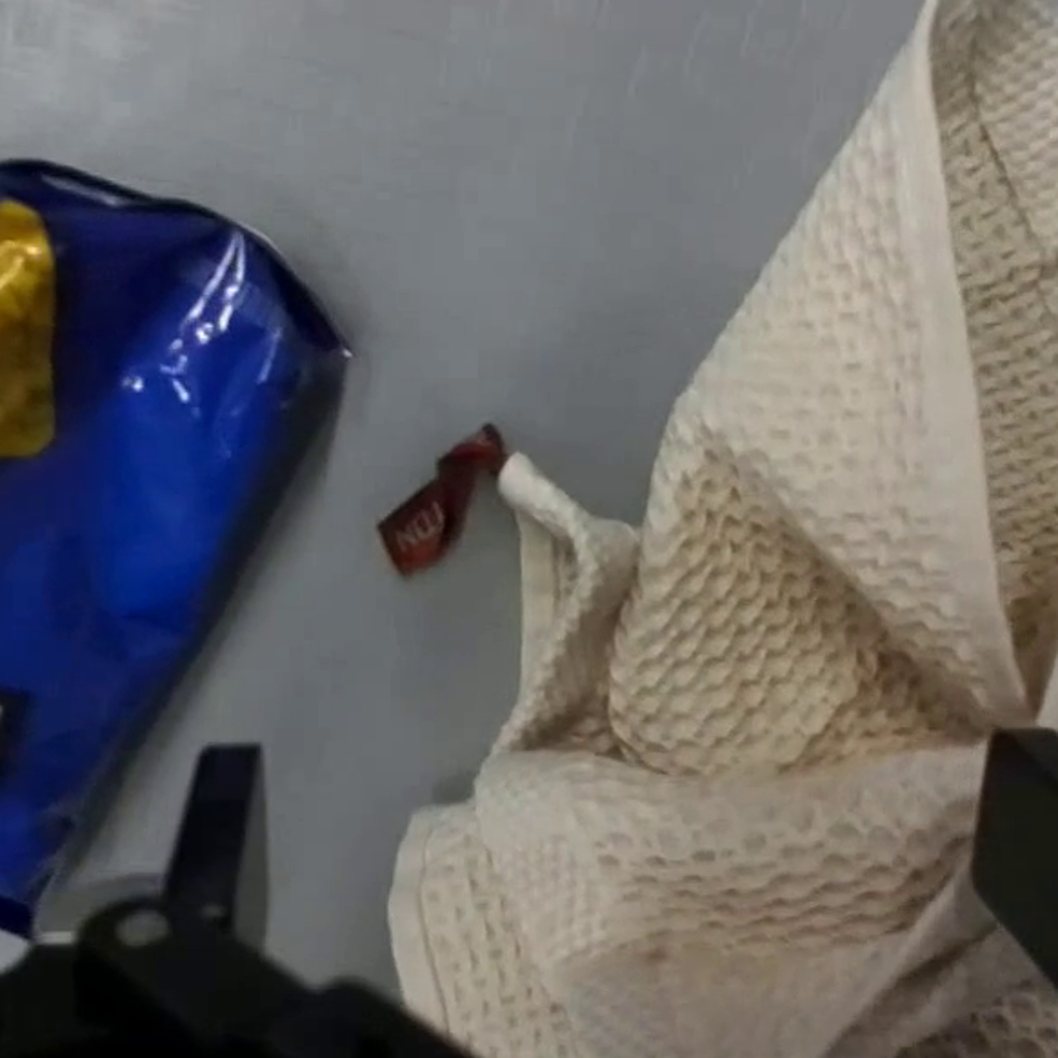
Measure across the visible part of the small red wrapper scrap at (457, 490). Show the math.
True span ≈ 3.1 cm
Edge pixels: (391, 561), (503, 442)
Span in the image = sqrt((503 - 391)^2 + (561 - 442)^2) = 163 px
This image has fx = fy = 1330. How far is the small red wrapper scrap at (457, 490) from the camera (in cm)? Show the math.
Depth = focal length * true span / span in the image = 1330 * 3.1 / 163 = 25.3 cm
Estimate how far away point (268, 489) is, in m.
0.248
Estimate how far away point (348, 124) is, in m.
0.231
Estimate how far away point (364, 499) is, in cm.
25.2
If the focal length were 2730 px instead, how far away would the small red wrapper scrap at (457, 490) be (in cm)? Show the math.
Depth = focal length * true span / span in the image = 2730 * 3.1 / 163 = 51.9 cm
